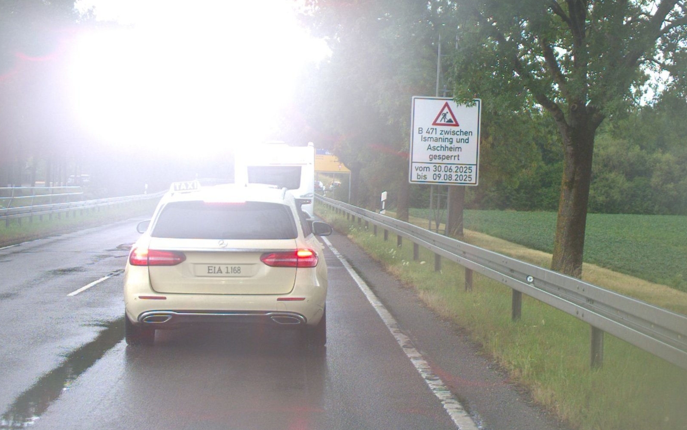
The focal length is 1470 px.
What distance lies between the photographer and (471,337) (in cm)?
1456

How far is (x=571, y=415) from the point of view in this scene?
9.36m

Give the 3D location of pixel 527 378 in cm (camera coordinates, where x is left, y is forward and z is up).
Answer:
(-140, 1120, -123)

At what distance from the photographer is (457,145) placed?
42.3 meters

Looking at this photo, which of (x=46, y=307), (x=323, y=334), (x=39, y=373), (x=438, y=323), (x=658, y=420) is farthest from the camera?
(x=46, y=307)

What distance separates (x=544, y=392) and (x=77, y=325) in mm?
6521

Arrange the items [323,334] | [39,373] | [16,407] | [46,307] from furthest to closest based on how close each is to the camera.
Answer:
[46,307] → [323,334] → [39,373] → [16,407]

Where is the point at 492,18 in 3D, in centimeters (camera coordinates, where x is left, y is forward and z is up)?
(-292, 2890, 384)

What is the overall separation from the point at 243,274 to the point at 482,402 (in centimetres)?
294

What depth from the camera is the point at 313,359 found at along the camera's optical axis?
12.5 meters

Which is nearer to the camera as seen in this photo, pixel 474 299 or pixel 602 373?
pixel 602 373

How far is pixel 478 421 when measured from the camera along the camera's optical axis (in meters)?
9.50

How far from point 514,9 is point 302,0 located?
82.9ft

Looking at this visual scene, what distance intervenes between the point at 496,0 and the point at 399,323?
970 cm

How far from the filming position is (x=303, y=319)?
12.4 m

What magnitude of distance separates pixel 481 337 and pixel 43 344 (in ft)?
13.7

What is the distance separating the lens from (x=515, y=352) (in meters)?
12.8

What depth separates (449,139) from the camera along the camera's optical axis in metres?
42.3

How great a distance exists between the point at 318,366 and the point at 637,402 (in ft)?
11.2

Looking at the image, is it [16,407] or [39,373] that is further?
[39,373]

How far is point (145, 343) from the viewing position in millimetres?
12501

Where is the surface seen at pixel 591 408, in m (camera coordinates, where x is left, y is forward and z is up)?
(-1.61, 9.56, -1.25)
